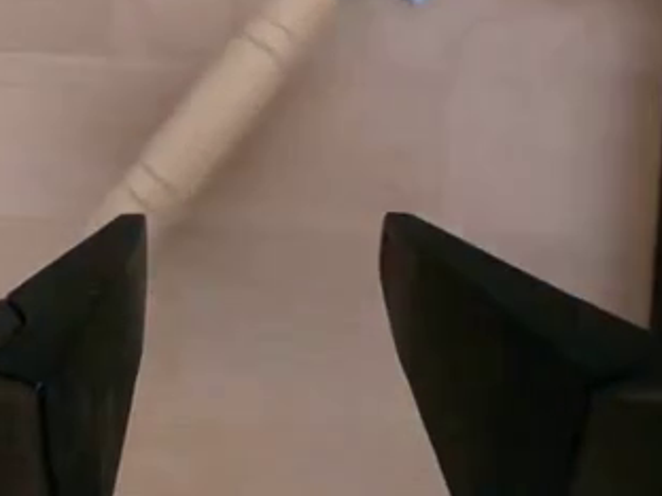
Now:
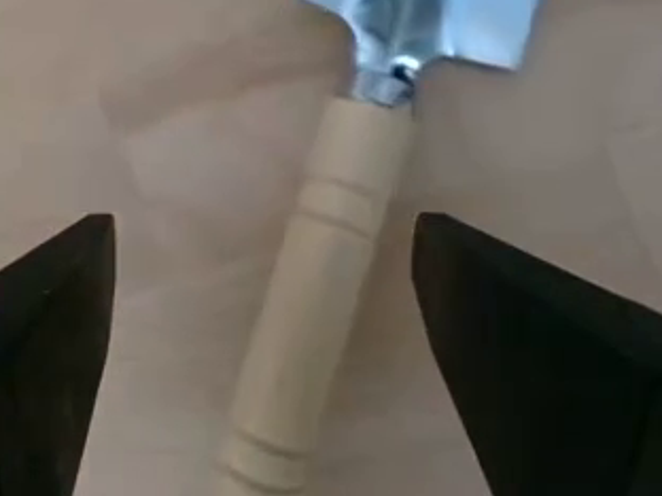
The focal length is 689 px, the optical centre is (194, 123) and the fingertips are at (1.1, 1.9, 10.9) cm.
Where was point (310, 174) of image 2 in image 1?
[261, 13]
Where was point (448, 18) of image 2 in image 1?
out of view
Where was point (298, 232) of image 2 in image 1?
[236, 48]
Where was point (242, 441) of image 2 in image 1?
[148, 178]
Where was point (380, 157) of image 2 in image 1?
[314, 20]
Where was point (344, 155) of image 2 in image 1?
[290, 8]
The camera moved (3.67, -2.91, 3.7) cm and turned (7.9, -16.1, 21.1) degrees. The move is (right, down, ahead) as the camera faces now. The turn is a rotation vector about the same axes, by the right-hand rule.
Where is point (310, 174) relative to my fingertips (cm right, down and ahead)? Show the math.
Same point in image 1: (261, 13)
Lens distortion: small
Corrected for the turn = (261, 13) rotated by (-7.9, 16.1, -21.1) degrees = (430, 50)
Parallax in y = 50 - 174 = -124 px
Pixels from centre = 50 - 123 = -73 px
Depth = (focal length · move down - pixels from centre · move ahead) / parallax = (689 · (-2.91) - (-73) · 3.7) / (-124) = (-2004.99 - (-270.1)) / (-124) = -1734.89 / (-124) = 14.0 cm
Right of the camera = (x - centre x) · depth / focal length = (310 - 194) · 14.0 / 689 = 2.4 cm
Down from the camera = (y - centre y) · depth / focal length = (174 - 123) · 14.0 / 689 = 1.0 cm
Offset = (right, down, depth) - fingertips = (2.4, 1.0, 14.0) - (1.1, 1.9, 10.9) = (1.3, -0.9, 3.1) cm
Between the fingers? no
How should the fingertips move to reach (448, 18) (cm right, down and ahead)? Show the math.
Same point in image 1: out of view, so can't triangulate
Depth by eye ≈ 13.7 cm
Right of the camera = (x - centre x) · depth / focal length = (448 - 194) · 13.7 / 689 = 5.1 cm
Down from the camera = (y - centre y) · depth / focal length = (18 - 123) · 13.7 / 689 = -2.1 cm
Offset = (right, down, depth) - fingertips = (5.1, -2.1, 13.7) - (1.1, 1.9, 10.9) = (4.0, -4.0, 2.8) cm
Between the fingers? no
